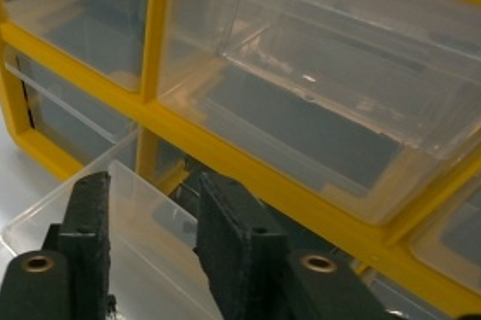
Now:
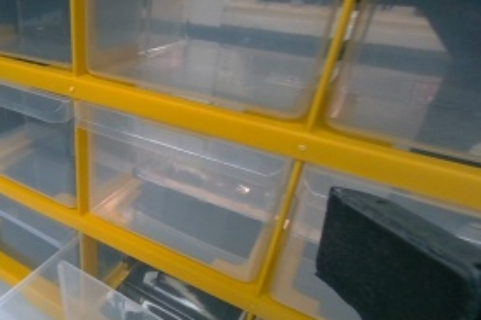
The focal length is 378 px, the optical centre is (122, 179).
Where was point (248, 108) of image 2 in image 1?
out of view
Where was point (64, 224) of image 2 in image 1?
[120, 112]
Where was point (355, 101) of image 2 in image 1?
out of view
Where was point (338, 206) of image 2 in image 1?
on the gripper
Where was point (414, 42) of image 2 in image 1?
out of view
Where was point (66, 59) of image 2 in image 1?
out of view
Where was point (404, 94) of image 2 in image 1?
out of view
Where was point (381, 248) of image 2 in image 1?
on the gripper
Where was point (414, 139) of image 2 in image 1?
out of view
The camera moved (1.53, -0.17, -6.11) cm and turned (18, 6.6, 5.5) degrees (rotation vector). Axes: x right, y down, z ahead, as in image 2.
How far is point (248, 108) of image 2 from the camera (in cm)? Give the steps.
Same point in image 1: out of view, so can't triangulate
Depth ~ 16.6 cm
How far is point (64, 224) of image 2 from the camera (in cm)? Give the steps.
Same point in image 1: (120, 112)
Lens distortion: small
With the camera's turn undone = (120, 112) rotated by (-18, -6.6, -5.5) degrees = (75, 234)
Parallax in x = 75 - 64 = 11 px
Pixels from centre = 75 - 122 = -47 px
Depth = (focal length * move right - pixels from centre * move ahead) / parallax = (378 * 1.53 - (-47) * (-6.11)) / 11 = (578.34 - 287.17) / 11 = 291.17 / 11 = 26.5 cm
